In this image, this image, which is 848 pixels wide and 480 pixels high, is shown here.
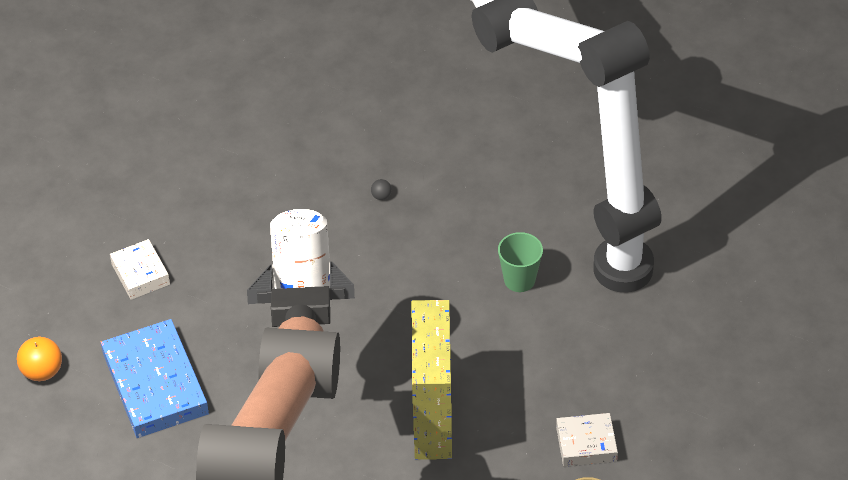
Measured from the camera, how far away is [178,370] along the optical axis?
3.661 m

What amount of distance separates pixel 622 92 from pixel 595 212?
27.0 centimetres

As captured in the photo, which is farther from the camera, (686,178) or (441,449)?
(686,178)

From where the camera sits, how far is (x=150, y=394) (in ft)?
11.914

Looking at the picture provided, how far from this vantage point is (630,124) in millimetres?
3562

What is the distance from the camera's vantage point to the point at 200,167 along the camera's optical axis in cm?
398.6

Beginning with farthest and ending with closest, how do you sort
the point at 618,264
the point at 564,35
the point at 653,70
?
the point at 653,70, the point at 618,264, the point at 564,35

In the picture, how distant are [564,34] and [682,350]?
570 millimetres

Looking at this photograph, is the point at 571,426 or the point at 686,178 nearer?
the point at 571,426

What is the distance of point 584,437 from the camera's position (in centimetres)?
357.3

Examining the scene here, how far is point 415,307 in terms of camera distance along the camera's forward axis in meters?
3.522

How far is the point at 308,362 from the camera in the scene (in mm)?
3118

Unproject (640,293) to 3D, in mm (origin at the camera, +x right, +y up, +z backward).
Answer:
(360, -89, -3789)

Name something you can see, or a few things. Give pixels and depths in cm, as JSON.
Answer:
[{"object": "box", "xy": [586, 439], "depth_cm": 357.0}, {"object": "ball", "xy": [381, 189], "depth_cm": 390.3}]

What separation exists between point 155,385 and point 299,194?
0.482m

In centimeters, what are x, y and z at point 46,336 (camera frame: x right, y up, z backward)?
(-62.2, -15.9, -375.3)

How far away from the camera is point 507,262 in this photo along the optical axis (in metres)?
3.733

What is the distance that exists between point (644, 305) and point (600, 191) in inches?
10.17
